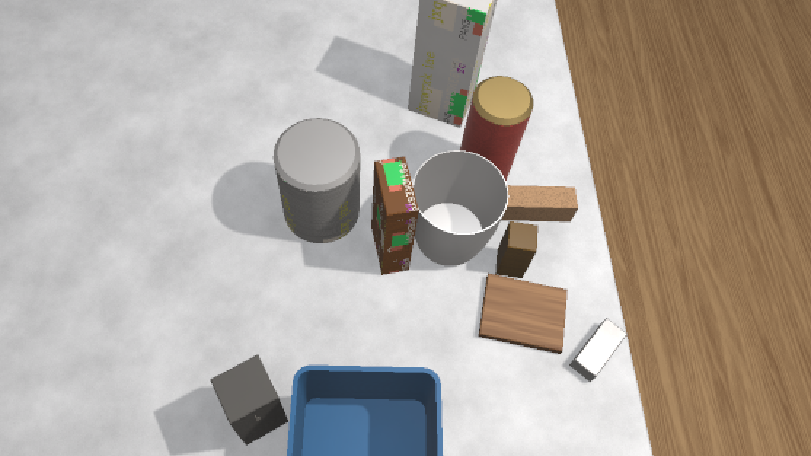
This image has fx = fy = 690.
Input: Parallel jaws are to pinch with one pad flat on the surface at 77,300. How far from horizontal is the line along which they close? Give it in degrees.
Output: ~90 degrees
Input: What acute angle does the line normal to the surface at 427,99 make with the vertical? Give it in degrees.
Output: ~90 degrees
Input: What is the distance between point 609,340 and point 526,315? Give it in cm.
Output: ~7 centimetres
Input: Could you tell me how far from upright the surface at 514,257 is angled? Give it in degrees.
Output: ~0 degrees
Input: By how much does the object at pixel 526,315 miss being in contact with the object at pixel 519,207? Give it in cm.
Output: ~6 centimetres
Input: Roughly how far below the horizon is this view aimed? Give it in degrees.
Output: ~63 degrees
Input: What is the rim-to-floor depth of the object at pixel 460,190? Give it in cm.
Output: ~8 centimetres
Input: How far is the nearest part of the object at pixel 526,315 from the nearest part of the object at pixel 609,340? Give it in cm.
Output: ~1 centimetre
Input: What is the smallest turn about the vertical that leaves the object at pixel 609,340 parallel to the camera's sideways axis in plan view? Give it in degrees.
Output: ~49 degrees
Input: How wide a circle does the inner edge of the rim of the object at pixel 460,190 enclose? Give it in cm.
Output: ~8 centimetres
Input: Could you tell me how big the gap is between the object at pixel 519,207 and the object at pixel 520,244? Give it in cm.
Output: ~3 centimetres
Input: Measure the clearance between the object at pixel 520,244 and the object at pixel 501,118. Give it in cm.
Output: ~6 centimetres
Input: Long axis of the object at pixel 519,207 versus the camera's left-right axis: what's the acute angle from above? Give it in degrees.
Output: ~0 degrees
